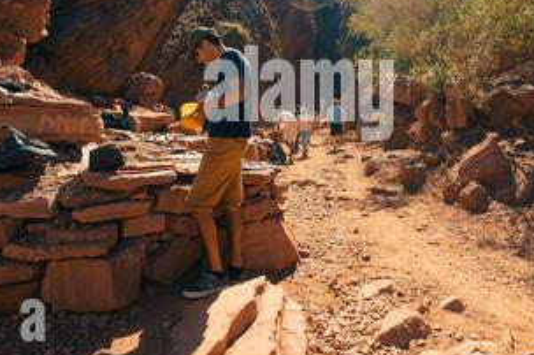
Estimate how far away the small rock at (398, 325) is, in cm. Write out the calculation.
Opposite edges: (375, 332), (430, 332)
Physical size ≈ 37.2 cm
Size in the image = 430 − 375 = 55 px
Focal length ≈ 530 px
Distance from the camera = focal length × physical size ÷ size in the image = 530 × 37.2 ÷ 55 = 358.5 cm
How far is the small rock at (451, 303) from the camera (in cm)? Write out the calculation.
Opposite edges: (440, 303), (465, 307)
Physical size ≈ 19.4 cm
Size in the image = √((465 − 440)² + (307 − 303)²) = 25 px
Distance from the camera = focal length × physical size ÷ size in the image = 530 × 19.4 ÷ 25 = 411.3 cm
